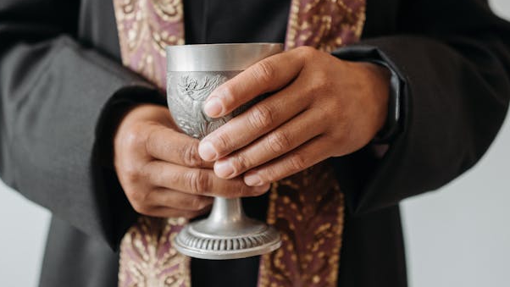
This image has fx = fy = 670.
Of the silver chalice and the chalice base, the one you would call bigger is the silver chalice.
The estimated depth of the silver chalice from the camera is 49 cm.
